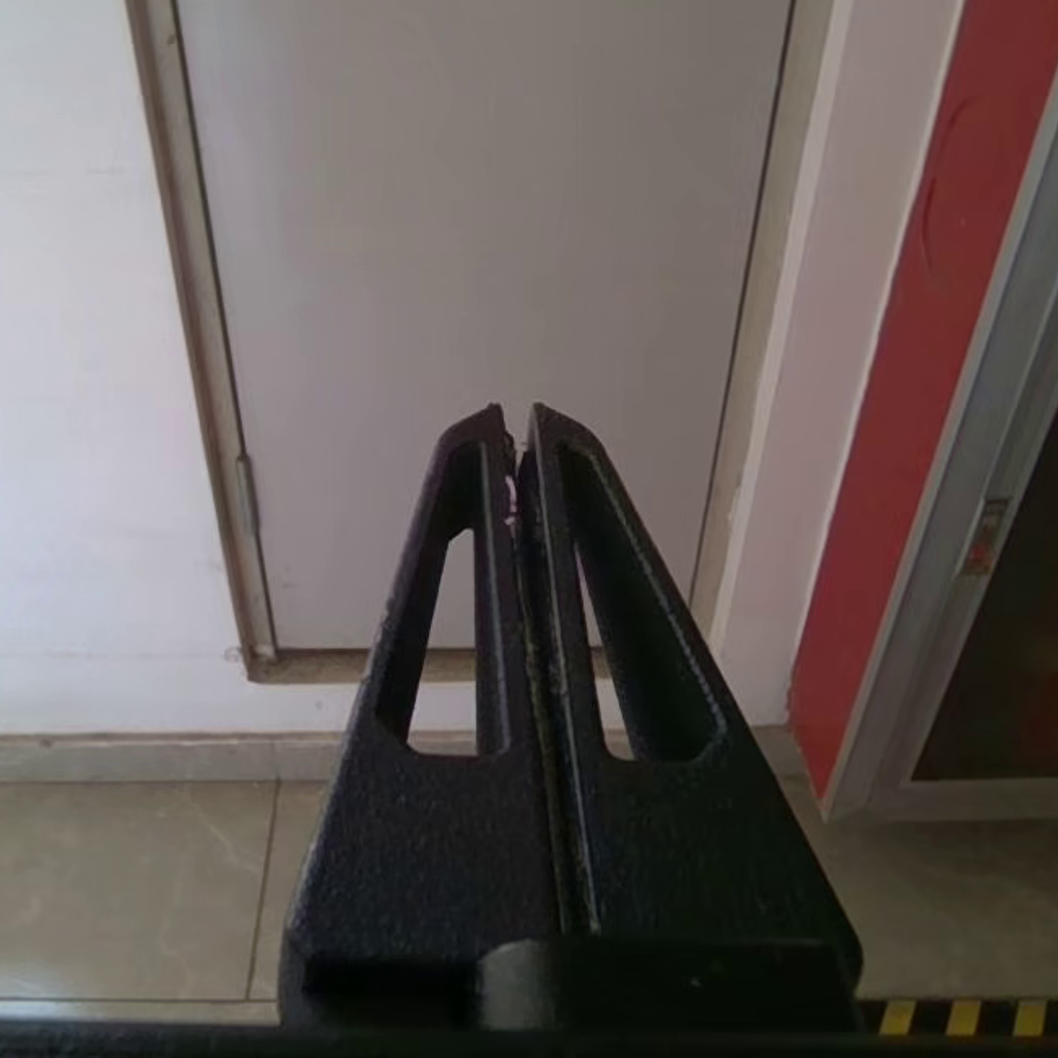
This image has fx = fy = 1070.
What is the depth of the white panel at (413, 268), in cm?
98.7
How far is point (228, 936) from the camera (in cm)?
121.6
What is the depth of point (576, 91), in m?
0.89
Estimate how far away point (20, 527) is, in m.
1.15
